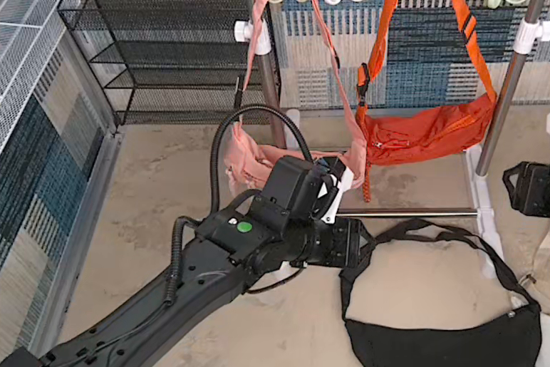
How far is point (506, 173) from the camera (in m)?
0.767
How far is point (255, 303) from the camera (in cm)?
94.3
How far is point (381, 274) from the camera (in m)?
0.975
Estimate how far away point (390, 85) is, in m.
1.224
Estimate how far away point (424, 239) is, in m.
1.006
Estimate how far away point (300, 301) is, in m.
0.936
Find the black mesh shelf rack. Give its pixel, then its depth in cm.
(174, 28), 109.2 cm
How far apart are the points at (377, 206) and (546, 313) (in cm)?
36.2
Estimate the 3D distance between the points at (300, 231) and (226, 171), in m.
0.281
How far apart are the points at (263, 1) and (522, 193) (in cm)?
41.8
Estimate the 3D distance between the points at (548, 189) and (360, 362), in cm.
40.6
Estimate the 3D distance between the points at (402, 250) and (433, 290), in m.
0.095
